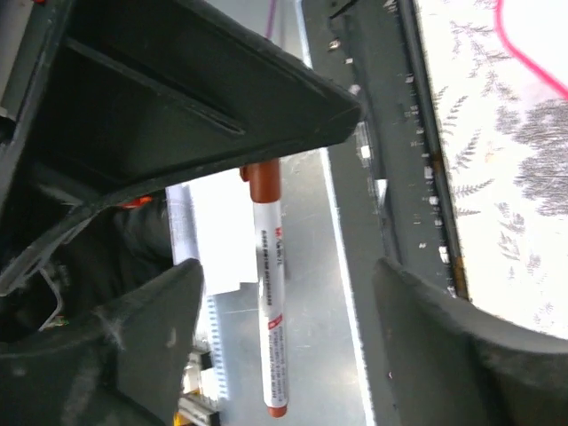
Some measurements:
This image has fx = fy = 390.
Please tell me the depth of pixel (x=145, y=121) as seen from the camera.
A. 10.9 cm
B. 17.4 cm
A. 10.9 cm
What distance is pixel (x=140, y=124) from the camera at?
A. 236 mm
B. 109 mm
B. 109 mm
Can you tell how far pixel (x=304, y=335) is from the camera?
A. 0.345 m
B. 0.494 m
B. 0.494 m
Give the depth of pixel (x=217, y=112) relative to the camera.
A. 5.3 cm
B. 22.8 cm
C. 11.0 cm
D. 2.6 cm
C. 11.0 cm
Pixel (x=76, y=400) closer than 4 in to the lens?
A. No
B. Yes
B. Yes
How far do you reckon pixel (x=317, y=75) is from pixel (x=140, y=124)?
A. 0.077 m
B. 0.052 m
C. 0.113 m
B. 0.052 m
